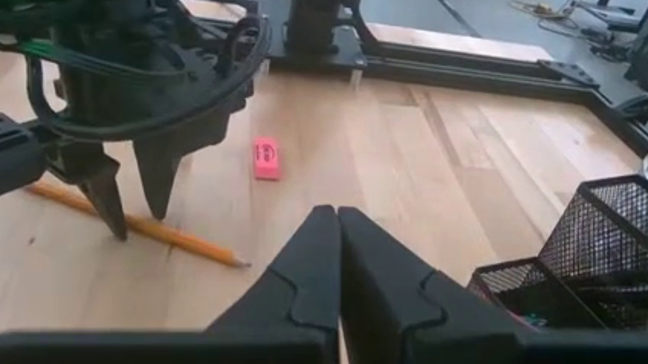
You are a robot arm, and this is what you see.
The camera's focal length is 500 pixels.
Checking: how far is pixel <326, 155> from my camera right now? 17.7 in
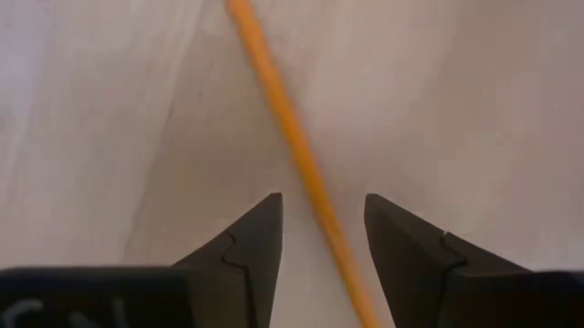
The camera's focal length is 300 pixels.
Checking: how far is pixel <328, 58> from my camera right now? 4.8 in
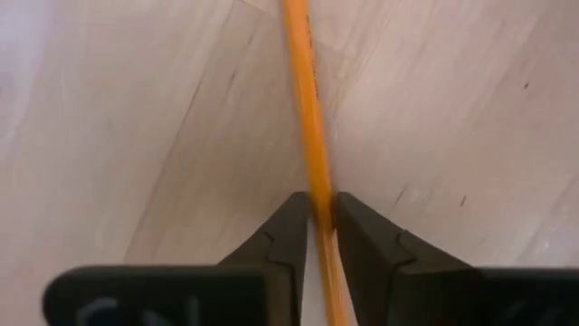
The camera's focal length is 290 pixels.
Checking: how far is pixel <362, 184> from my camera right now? 3.7 in
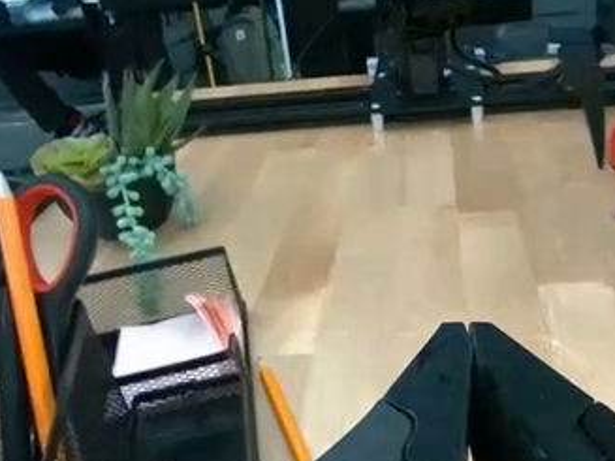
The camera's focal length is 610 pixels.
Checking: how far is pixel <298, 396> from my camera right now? 13.3 in
